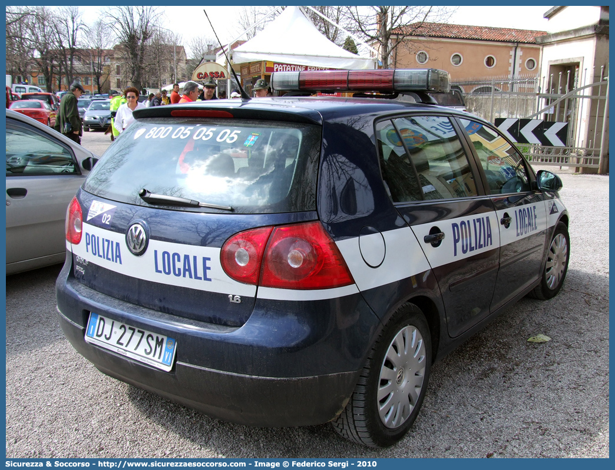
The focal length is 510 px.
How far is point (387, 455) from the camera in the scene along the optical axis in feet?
7.98

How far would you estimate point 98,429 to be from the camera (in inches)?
102

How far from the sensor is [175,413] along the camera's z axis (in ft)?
8.92

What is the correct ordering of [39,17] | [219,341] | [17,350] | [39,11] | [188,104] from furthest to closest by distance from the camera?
1. [39,11]
2. [39,17]
3. [17,350]
4. [188,104]
5. [219,341]

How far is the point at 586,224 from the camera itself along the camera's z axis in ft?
24.3

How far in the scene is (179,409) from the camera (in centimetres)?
276

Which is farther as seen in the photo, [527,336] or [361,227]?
[527,336]

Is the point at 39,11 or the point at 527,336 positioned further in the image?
the point at 39,11

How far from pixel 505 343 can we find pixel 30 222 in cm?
396

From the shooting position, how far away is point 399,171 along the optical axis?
2543 mm

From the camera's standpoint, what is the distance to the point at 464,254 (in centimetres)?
282

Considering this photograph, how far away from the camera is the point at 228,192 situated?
7.09ft

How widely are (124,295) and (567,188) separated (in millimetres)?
10472

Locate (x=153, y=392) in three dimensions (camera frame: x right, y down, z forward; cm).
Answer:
(-69, 71, 230)

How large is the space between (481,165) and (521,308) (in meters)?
1.65

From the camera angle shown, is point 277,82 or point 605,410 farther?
point 277,82

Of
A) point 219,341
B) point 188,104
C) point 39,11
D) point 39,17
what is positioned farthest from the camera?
point 39,11

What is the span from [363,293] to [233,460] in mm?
1017

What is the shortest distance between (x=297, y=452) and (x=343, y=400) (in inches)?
18.8

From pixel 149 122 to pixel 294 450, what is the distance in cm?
181

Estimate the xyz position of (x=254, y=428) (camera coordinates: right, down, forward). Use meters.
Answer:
(-0.27, 0.98, 2.59)

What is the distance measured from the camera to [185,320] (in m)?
2.15

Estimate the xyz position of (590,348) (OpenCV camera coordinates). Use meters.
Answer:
(1.99, 0.80, 3.59)
